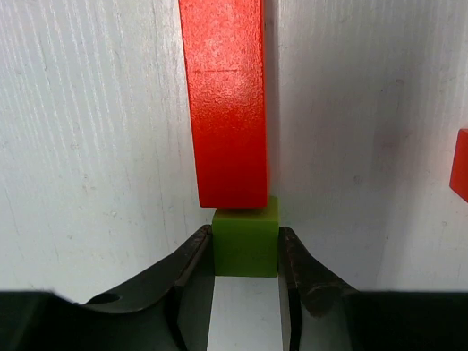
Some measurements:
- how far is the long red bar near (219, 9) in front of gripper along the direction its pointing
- 2.6 centimetres
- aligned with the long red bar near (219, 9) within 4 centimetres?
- no
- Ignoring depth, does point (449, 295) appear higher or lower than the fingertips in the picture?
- lower
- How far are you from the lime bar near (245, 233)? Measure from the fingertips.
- 1.6 centimetres
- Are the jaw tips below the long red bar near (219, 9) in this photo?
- yes
